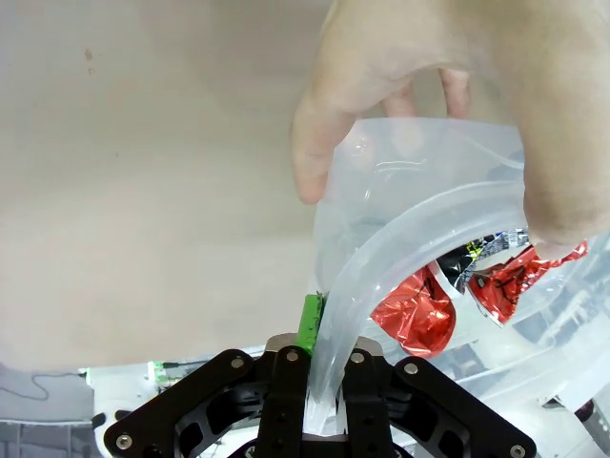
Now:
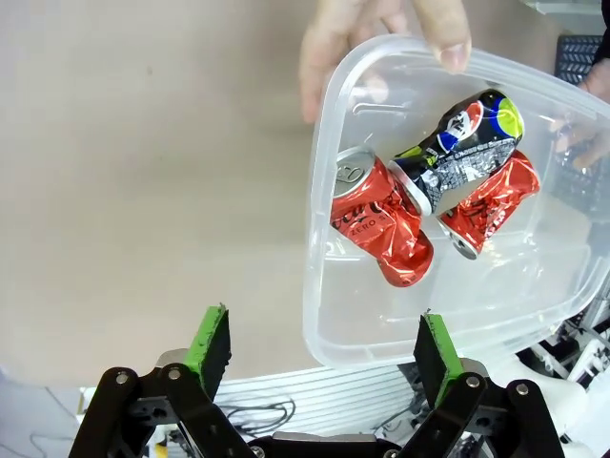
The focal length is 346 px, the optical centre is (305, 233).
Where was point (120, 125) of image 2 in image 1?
[64, 121]
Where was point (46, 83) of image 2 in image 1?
out of view
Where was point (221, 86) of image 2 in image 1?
[183, 60]
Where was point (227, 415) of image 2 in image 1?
hidden
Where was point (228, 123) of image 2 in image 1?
[195, 105]
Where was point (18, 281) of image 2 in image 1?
out of view
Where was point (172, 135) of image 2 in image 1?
[126, 125]
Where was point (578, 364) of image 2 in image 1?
[563, 313]
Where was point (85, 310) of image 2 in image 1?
[63, 307]
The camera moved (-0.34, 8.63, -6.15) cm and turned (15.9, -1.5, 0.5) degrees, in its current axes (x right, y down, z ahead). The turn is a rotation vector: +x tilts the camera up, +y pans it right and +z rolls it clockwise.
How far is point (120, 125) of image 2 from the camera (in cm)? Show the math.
Match in image 1: (64, 121)
Lens distortion: too large to triangulate
Depth by eye: about 31.0 cm
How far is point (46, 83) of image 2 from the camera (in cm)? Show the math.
Match in image 1: out of view, so can't triangulate
Depth by eye: about 26.3 cm
